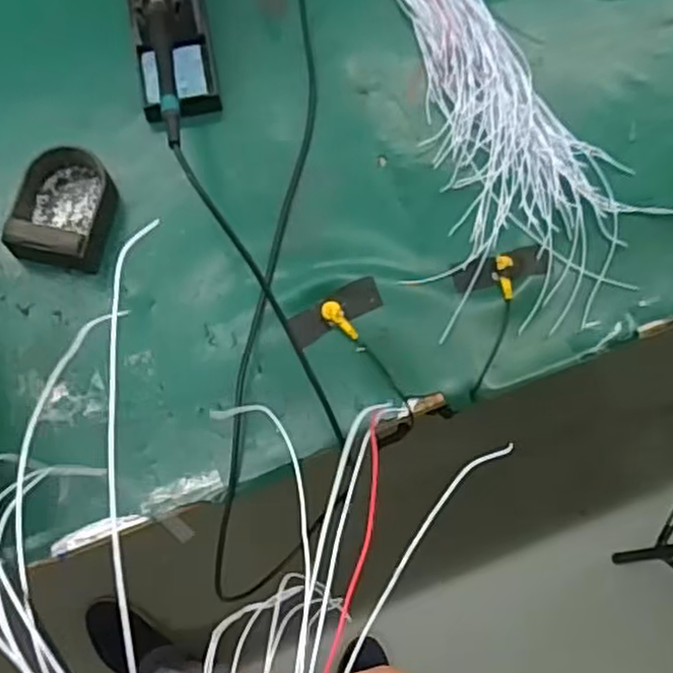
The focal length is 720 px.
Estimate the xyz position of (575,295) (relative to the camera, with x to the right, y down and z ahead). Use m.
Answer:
(0.206, -0.030, 0.639)

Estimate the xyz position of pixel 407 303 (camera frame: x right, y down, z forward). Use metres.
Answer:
(0.062, -0.024, 0.640)

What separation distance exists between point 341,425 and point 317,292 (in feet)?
0.394

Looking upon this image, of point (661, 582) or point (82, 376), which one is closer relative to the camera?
point (82, 376)

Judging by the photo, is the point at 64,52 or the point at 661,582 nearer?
the point at 64,52

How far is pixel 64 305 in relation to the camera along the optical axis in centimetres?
65.1

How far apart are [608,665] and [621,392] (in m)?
0.501

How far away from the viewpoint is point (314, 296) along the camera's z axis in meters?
0.644

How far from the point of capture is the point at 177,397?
24.49 inches

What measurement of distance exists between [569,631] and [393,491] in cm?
43.0

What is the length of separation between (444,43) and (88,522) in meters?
0.530

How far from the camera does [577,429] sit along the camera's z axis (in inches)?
50.83

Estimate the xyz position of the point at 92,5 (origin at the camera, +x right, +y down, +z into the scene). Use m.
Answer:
(-0.234, -0.308, 0.769)

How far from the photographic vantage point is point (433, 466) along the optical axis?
128.0cm

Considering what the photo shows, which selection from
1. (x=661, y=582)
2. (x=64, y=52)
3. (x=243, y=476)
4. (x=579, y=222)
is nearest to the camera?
(x=243, y=476)

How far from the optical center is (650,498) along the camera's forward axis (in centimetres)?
125.2

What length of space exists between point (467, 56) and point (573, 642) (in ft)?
3.409

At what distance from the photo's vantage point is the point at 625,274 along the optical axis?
0.658 metres

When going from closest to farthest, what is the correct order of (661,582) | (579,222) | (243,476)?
(243,476) < (579,222) < (661,582)

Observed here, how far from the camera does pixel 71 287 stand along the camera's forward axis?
655 mm

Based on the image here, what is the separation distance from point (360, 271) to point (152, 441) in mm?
232

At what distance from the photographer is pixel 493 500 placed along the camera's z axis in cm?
131.9

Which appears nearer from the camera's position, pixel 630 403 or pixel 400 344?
pixel 400 344
